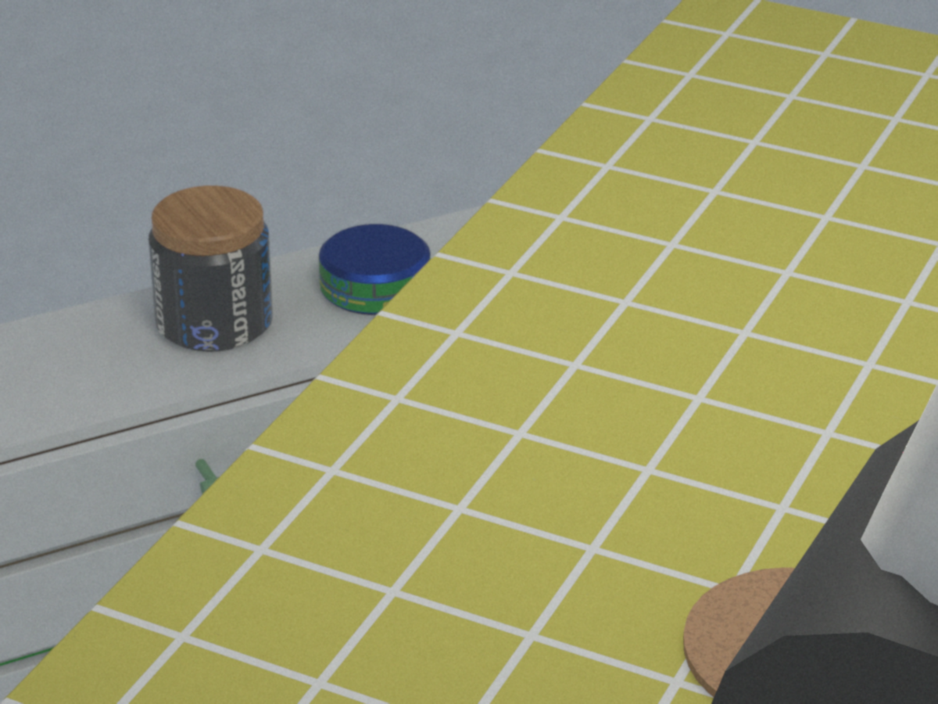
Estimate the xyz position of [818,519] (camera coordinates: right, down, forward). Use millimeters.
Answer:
(140, 67, 905)

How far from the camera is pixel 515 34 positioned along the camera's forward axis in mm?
3149

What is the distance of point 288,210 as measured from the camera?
2.731 metres

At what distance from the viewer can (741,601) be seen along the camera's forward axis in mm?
855

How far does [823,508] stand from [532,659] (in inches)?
5.96

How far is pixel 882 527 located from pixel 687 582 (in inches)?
10.73

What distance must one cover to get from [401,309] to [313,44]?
2128 mm

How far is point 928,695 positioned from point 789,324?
0.464 meters

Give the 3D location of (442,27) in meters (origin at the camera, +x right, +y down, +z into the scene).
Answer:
(-0.037, -0.453, 3.164)

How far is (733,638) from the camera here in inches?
32.95

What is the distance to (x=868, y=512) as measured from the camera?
0.630 meters

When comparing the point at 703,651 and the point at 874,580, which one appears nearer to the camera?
the point at 874,580

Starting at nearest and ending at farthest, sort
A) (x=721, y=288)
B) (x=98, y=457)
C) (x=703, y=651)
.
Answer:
1. (x=703, y=651)
2. (x=721, y=288)
3. (x=98, y=457)

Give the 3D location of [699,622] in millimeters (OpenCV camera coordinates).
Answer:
(86, 101, 845)

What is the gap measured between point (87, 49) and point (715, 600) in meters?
2.380

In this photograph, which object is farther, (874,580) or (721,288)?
(721,288)

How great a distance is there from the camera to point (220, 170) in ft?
9.236

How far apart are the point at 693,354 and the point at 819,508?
12.0cm

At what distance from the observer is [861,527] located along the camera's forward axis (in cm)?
62.4

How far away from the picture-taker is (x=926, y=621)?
1.892ft

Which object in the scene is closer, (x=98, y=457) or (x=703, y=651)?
(x=703, y=651)

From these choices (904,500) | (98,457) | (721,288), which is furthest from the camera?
(98,457)

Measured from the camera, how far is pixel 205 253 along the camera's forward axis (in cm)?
160.9
